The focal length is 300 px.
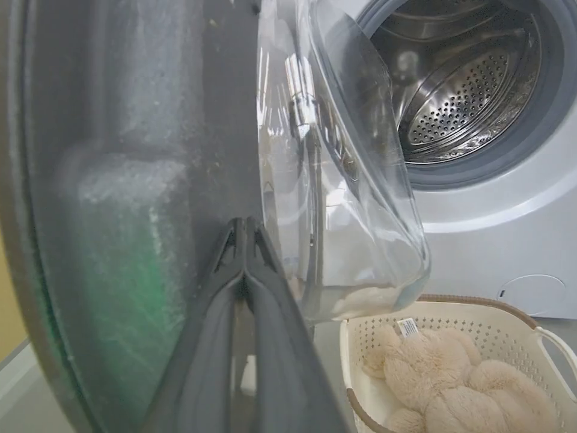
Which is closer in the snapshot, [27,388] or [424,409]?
[424,409]

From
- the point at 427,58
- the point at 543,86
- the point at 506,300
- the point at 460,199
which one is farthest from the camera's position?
the point at 427,58

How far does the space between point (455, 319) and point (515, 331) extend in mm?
85

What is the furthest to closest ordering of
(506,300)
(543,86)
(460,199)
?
(506,300)
(460,199)
(543,86)

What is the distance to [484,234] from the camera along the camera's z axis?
0.555 m

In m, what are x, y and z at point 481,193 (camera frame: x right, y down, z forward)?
(0.327, -0.039, 0.536)

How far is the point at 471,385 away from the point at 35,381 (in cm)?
88.7

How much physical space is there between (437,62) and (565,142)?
38.8 centimetres

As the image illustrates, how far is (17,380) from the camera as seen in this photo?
0.610 m

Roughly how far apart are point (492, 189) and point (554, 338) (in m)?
0.236

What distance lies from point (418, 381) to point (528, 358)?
0.567 feet

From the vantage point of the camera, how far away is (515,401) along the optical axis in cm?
43.1

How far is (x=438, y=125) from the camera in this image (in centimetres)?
81.0

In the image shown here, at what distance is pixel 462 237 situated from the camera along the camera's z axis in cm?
56.6

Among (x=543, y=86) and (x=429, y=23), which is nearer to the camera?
(x=543, y=86)

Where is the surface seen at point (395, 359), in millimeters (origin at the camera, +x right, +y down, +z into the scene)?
(175, 237, 511)

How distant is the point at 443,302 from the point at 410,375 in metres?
0.144

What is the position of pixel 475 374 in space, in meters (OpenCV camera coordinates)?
(0.277, 0.235, 0.465)

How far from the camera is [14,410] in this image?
0.557 meters

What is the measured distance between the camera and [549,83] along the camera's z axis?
0.446 m

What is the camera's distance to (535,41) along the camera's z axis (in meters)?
0.437

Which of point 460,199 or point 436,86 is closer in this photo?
point 460,199

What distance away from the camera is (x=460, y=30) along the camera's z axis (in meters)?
0.672
